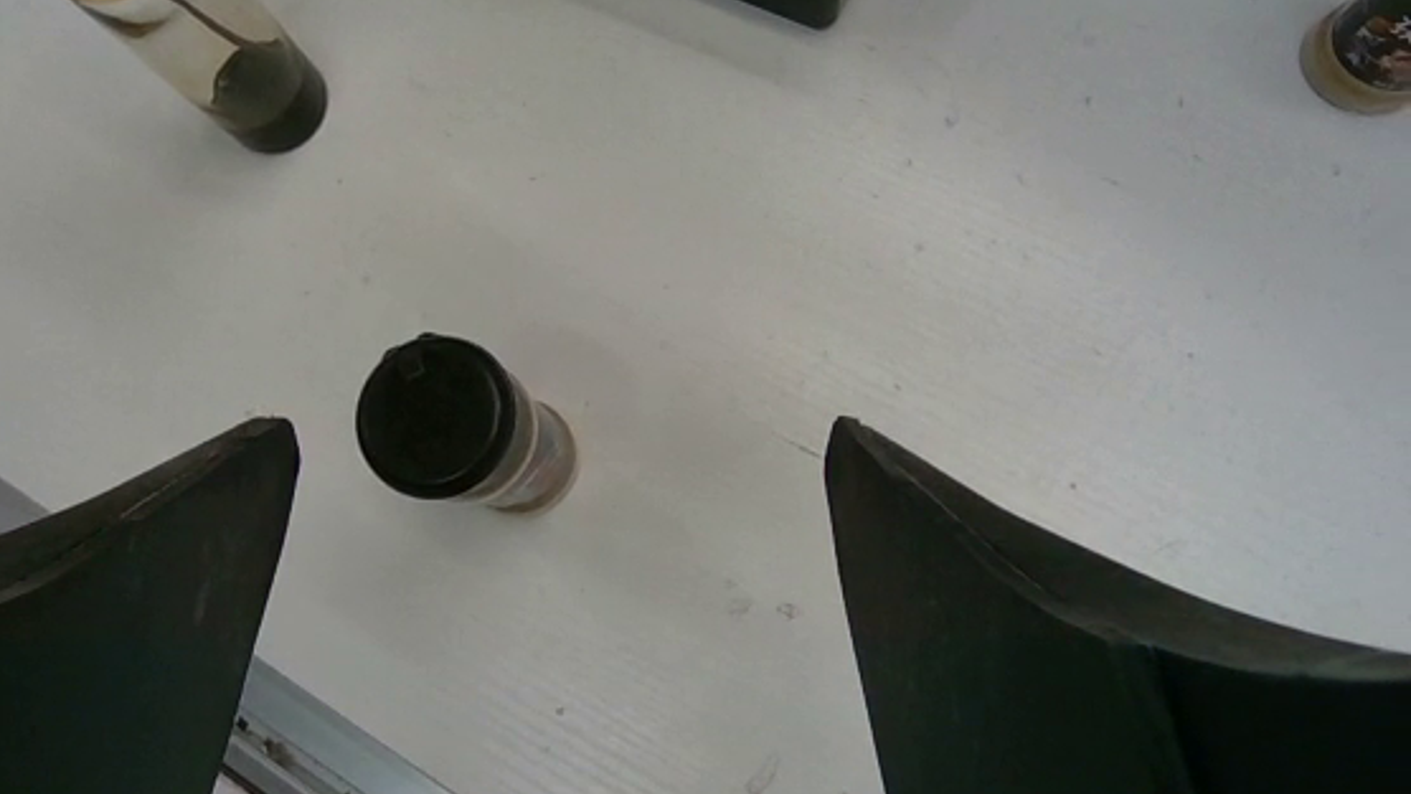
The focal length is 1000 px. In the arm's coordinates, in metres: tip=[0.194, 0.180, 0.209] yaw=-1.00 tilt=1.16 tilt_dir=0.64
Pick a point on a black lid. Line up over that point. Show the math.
Black lid: pixel (437, 402)
Going straight down, the gripper lands at: (670, 536)
Offset right in the image ≈ -0.048 m
Offset up in the image ≈ 0.025 m
Image right, in the arm's axes = (cos(yaw), sin(yaw)) = (cos(-1.00), sin(-1.00)) = (0.540, -0.841)
Image up, in the arm's axes = (-sin(yaw), cos(yaw)) = (0.841, 0.540)
Move = offset right * image right + offset up * image up = -0.048 * (0.540, -0.841) + 0.025 * (0.841, 0.540) = (-0.005, 0.054) m
Goal = tip + move = (0.194, 0.180) + (-0.005, 0.054) = (0.189, 0.234) m
Length of the move = sqrt((-0.005)^2 + 0.054^2) = 0.054 m
Lined up to begin with (within 0.02 m)? 0.054 >= 0.02, so no
